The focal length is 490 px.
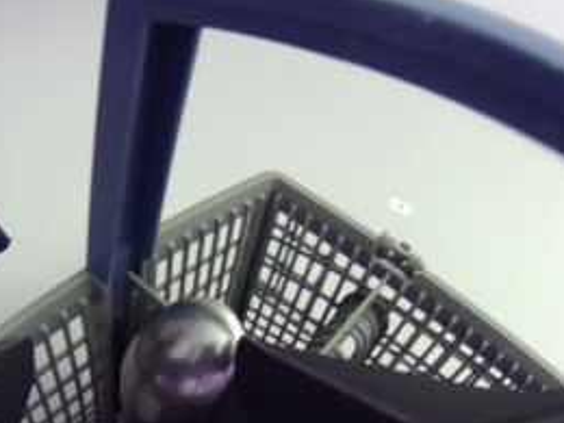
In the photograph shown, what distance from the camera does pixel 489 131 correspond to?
55.1 centimetres

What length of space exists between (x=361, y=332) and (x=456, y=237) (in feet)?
0.806

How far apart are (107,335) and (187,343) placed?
1.99 inches

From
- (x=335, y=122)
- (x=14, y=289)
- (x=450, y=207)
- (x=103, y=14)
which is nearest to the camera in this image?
(x=14, y=289)

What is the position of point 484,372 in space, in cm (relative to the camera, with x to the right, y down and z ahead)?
(7.5, 5.4, 15.9)

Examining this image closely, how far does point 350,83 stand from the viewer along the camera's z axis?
54.9 cm

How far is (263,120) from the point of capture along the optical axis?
44.7 centimetres

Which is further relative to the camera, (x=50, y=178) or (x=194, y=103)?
(x=194, y=103)

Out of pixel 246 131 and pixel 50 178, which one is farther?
pixel 246 131

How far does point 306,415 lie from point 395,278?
0.320 ft

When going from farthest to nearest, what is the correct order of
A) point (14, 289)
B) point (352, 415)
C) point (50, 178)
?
point (50, 178) → point (14, 289) → point (352, 415)

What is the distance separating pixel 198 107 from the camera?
44.2 cm

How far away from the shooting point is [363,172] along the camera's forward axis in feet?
1.375

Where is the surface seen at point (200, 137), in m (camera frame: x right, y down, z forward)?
(-0.066, -0.061, 0.403)

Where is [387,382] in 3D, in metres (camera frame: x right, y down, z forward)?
(0.018, 0.027, 0.076)

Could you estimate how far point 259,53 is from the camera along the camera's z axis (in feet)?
1.840

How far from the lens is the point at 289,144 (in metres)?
0.425

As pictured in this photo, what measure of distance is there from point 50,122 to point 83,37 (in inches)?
7.52

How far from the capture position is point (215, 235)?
175mm

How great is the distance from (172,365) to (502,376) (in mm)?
117

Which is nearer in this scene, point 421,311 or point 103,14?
point 421,311

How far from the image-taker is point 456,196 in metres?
0.429
